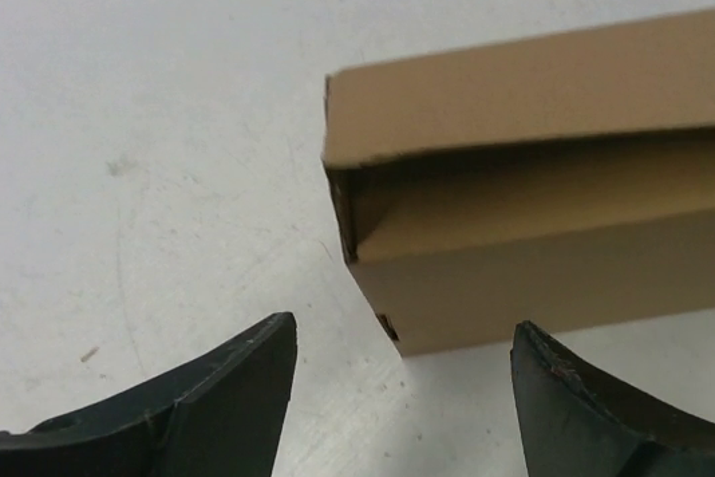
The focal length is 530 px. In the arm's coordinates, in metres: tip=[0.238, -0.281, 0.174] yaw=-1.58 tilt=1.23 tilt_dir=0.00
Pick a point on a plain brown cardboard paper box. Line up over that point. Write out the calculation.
Plain brown cardboard paper box: pixel (643, 169)
Spot straight below the gripper: (423, 396)
Gap right in the image ≈ 0.068 m
Gap up in the image ≈ 0.043 m
Image right, in the arm's axes = (cos(yaw), sin(yaw)) = (cos(-1.58), sin(-1.58)) = (-0.009, -1.000)
Image up, in the arm's axes = (-sin(yaw), cos(yaw)) = (1.000, -0.009)
Move = gap right × image right + gap up × image up = 0.068 × (-0.009, -1.000) + 0.043 × (1.000, -0.009) = (0.042, -0.068) m
Goal = tip + move = (0.238, -0.281) + (0.042, -0.068) = (0.280, -0.349) m
Distance to move = √(0.042² + (-0.068)²) = 0.080 m
Lined up already (within 0.02 m)? 0.080 ≥ 0.02, so no
